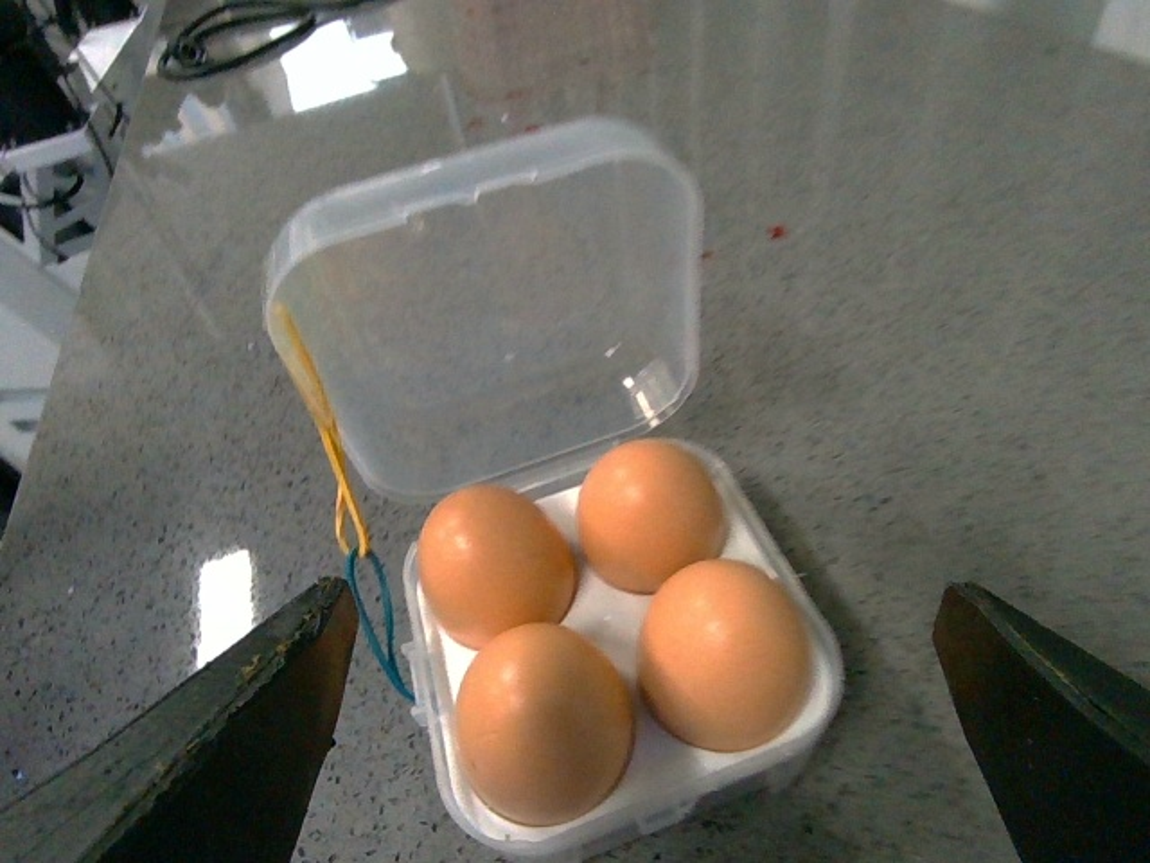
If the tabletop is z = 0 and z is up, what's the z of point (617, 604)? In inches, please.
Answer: Measured up from the tabletop, point (617, 604) is at 1.3 in.
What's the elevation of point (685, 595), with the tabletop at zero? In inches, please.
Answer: Measured up from the tabletop, point (685, 595) is at 2.2 in.
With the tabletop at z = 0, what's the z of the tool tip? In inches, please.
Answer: The fingertips are 4.4 in off the tabletop.
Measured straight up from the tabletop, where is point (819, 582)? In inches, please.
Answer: Relative to the tabletop, the height of point (819, 582) is 0.0 in.
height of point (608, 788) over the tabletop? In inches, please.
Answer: Point (608, 788) is 1.4 in above the tabletop.
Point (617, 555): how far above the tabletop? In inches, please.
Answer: Measured up from the tabletop, point (617, 555) is at 1.8 in.
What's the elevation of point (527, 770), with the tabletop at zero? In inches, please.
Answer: Point (527, 770) is 2.0 in above the tabletop.
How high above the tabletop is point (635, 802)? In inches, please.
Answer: Measured up from the tabletop, point (635, 802) is at 1.3 in.
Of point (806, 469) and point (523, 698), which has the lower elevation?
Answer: Of point (806, 469) and point (523, 698), point (806, 469) is lower.
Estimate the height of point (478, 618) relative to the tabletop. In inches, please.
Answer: Measured up from the tabletop, point (478, 618) is at 1.9 in.
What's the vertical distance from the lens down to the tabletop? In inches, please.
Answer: The camera is 7.9 in above the tabletop.
